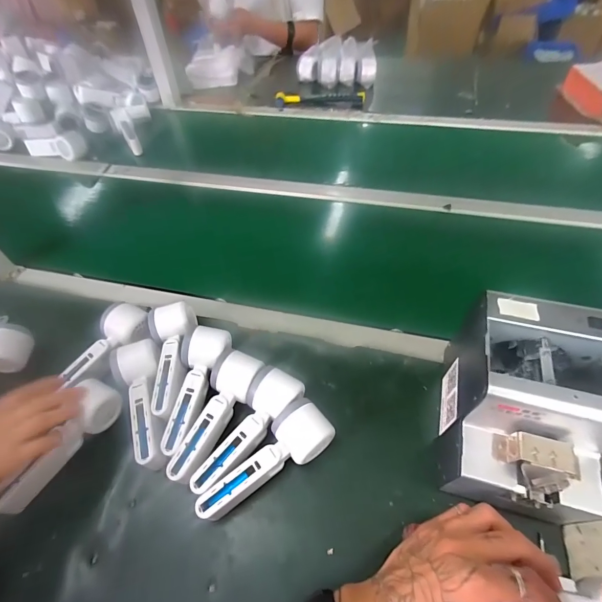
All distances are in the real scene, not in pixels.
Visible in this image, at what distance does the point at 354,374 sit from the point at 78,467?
0.366 meters

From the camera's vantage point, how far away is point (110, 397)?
0.436 meters

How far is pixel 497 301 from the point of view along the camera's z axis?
366 millimetres

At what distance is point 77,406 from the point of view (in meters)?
0.397

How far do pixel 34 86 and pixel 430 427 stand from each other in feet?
3.906

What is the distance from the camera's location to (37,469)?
1.249ft

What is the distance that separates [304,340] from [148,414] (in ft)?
0.739

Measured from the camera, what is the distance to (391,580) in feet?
0.928

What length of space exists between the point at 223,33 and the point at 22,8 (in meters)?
0.863

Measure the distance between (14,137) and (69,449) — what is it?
898 millimetres

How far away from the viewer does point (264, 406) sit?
1.355 feet

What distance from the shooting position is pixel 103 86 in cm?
95.9

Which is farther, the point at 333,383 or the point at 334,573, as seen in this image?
the point at 333,383

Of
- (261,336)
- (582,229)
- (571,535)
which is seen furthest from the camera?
(582,229)

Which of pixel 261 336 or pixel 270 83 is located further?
pixel 270 83

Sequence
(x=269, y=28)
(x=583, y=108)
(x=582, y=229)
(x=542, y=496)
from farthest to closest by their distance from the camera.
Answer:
(x=269, y=28) → (x=583, y=108) → (x=582, y=229) → (x=542, y=496)

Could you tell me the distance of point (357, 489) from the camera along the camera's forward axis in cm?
38.7

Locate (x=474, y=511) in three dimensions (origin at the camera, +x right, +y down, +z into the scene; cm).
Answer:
(14.9, 18.3, 30.1)

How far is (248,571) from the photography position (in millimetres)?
349

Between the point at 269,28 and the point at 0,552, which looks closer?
the point at 0,552

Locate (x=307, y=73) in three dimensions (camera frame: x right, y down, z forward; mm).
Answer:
(16, -673, 1087)

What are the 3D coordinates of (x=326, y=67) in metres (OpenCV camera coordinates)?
(0.071, -0.674, 1.064)

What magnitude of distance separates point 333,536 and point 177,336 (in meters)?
0.306
